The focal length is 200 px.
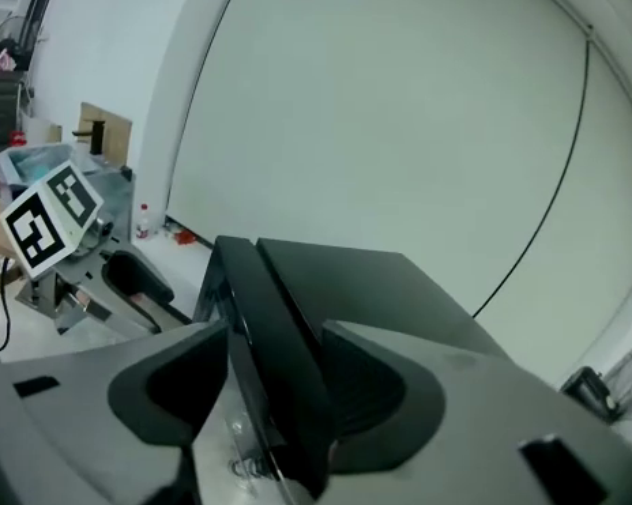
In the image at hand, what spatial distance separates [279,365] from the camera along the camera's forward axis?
0.363 feet

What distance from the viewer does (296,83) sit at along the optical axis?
66.0cm

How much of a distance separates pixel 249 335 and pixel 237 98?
3.186ft

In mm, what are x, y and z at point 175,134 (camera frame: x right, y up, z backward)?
(-680, 581, -754)

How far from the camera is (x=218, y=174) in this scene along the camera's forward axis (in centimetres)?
85.5

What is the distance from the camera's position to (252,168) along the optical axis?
2.714 feet

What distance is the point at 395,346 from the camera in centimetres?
7.5

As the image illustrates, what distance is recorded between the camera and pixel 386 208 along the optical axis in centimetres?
83.6

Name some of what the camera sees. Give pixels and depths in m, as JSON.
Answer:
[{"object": "door", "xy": [273, 346], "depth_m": 0.116}]

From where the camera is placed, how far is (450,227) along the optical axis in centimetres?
83.5

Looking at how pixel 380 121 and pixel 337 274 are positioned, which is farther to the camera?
pixel 380 121

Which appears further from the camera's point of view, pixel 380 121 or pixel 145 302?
pixel 380 121

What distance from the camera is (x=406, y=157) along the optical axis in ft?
2.431

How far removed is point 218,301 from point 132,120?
3.423ft

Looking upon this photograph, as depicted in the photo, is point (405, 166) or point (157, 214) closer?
point (405, 166)

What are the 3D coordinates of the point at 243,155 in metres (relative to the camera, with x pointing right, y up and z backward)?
(-0.315, 0.431, -0.809)

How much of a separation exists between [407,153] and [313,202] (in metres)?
0.426

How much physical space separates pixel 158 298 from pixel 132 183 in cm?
87.0
